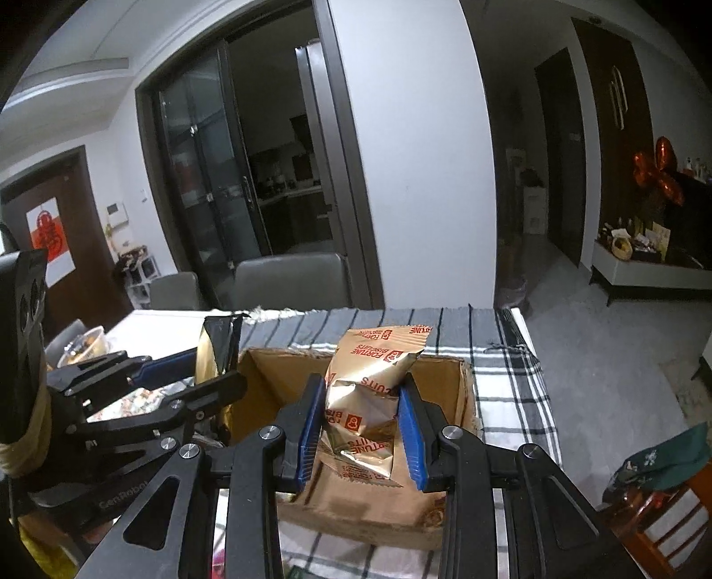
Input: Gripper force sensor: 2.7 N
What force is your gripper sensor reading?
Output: My gripper force sensor reads 2.7 N.
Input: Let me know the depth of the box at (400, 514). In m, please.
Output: Its depth is about 0.23 m.
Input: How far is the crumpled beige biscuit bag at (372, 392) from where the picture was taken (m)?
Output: Depth: 0.11 m.
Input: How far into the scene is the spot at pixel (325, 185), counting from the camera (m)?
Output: Estimated at 1.48 m.
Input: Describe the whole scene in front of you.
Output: My gripper is holding a shiny gold packet with red print above an open box on a table with a striped and checked cloth, and another dark gripper arm is at the left. Behind the table are dark chairs, a pale wall and a dark-framed sliding glass door. A wooden door with a red-and-white poster is on the left, and a hallway and a low cabinet are on the right.
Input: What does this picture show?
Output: It shows a gripper with blue pads holding a gold wrapped packet over an open box on a cloth-covered table in a home.
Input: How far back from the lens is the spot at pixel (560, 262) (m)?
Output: Roughly 2.08 m from the viewpoint.
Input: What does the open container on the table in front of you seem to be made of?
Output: It seems to be made of brown cardboard.
